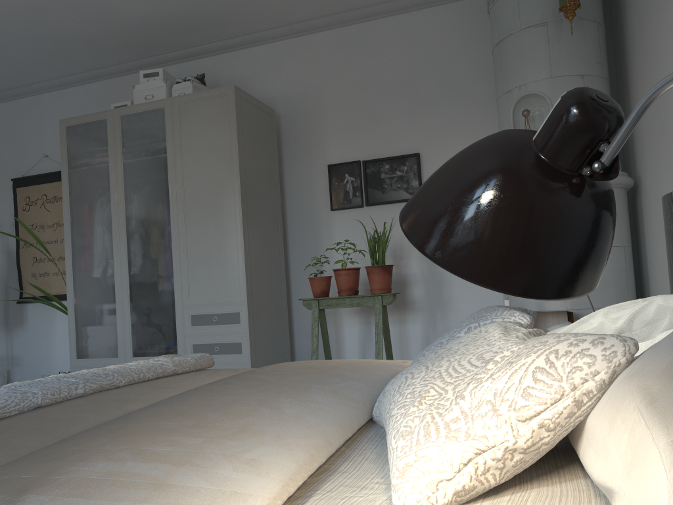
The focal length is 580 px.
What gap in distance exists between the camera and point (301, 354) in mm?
4353

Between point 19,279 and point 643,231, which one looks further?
point 19,279

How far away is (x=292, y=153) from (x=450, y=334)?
322cm

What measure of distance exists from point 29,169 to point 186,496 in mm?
5304

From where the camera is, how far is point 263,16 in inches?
165

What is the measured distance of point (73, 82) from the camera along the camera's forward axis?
5.06 metres

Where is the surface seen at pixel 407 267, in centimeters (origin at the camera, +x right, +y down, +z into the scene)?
(50, 3, 410)

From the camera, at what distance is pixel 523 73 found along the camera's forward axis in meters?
3.21

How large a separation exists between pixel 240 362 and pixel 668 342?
10.5ft

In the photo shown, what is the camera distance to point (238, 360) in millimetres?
3692

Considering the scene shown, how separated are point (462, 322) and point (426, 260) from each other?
263 centimetres

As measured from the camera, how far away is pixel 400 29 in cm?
416

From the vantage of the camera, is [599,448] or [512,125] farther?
[512,125]

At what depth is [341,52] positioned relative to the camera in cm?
430

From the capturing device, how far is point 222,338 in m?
3.73

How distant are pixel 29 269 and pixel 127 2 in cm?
261

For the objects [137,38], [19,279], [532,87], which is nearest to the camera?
[532,87]

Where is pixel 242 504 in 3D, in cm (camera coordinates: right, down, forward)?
(-12, 30, 73)

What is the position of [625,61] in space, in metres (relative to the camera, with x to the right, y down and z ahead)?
(1.65, -1.15, 3.34)

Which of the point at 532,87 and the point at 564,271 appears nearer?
the point at 564,271

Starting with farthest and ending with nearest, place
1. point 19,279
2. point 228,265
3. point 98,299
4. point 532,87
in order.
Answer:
point 98,299 > point 19,279 > point 228,265 > point 532,87

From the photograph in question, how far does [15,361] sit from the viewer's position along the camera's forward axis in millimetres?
5266

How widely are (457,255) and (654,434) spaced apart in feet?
1.13
